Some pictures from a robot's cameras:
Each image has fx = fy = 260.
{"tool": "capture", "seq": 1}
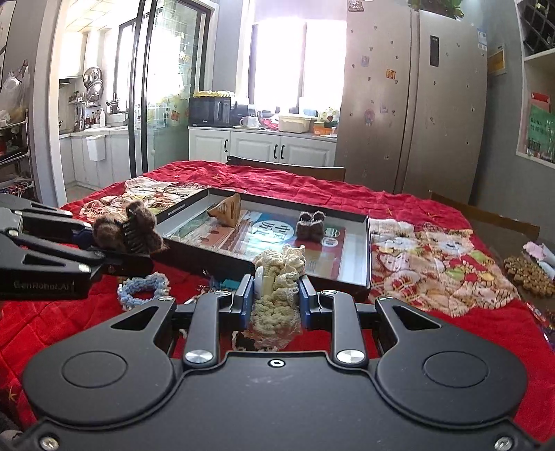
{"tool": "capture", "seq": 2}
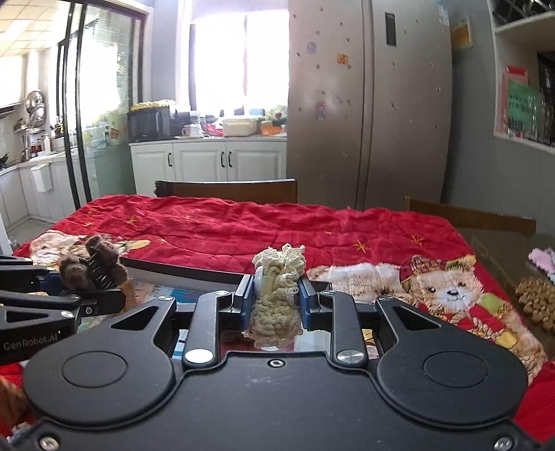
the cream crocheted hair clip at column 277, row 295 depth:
12.5 centimetres
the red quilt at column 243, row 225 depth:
48.7 centimetres
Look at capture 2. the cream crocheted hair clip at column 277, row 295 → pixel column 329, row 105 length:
128.1 centimetres
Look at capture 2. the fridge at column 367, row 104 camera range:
117.3 centimetres
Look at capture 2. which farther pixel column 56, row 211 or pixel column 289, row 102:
pixel column 56, row 211
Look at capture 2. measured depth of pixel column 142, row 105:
178.4 centimetres
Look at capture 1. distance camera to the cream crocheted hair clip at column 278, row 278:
13.3 centimetres
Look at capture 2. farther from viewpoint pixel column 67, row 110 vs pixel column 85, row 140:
pixel column 85, row 140
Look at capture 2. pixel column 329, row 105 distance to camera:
121.5 centimetres
